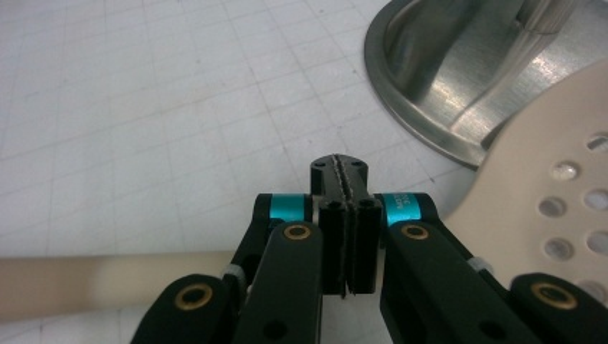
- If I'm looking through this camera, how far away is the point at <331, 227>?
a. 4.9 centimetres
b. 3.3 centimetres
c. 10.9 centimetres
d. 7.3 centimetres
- d
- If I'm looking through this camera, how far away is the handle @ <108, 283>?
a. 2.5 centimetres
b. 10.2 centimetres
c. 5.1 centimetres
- b
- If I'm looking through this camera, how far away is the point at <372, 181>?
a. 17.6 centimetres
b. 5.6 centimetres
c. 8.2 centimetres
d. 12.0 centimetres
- d
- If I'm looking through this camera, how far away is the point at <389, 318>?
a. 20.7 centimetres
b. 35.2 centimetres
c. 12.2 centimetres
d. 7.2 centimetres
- d
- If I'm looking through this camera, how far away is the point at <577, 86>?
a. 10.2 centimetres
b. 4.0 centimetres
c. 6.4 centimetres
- a
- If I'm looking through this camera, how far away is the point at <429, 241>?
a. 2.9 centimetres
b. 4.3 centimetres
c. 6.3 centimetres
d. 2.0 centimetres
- c
